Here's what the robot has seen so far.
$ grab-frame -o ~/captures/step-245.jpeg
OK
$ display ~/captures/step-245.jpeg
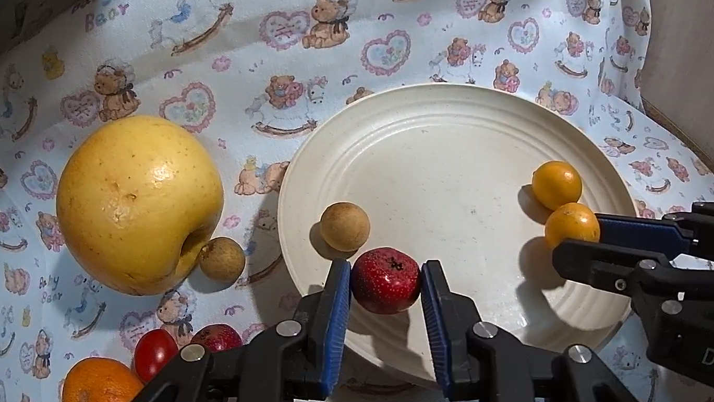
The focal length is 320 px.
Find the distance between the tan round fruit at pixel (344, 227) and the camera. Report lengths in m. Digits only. 0.145
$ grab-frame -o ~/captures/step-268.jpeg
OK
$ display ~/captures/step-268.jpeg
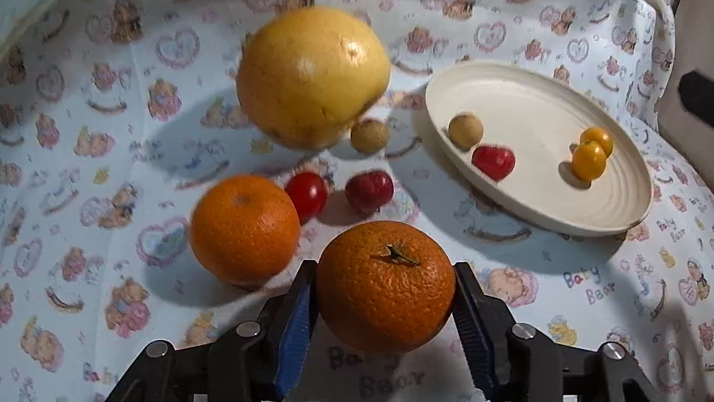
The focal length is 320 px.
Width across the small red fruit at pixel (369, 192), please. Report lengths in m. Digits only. 0.026
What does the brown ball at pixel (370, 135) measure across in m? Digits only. 0.025
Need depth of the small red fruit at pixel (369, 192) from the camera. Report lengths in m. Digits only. 0.163
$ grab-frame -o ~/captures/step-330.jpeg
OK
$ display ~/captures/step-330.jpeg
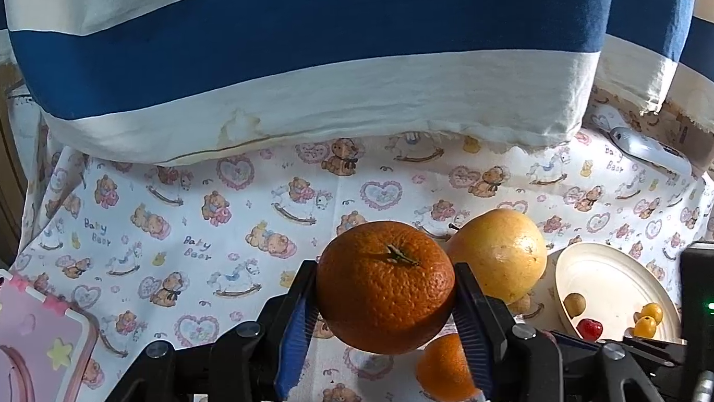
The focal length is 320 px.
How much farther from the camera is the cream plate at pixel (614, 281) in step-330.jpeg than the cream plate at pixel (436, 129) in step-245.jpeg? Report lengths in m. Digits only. 0.089
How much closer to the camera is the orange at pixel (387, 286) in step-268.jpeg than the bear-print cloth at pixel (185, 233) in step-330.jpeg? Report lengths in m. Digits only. 0.176
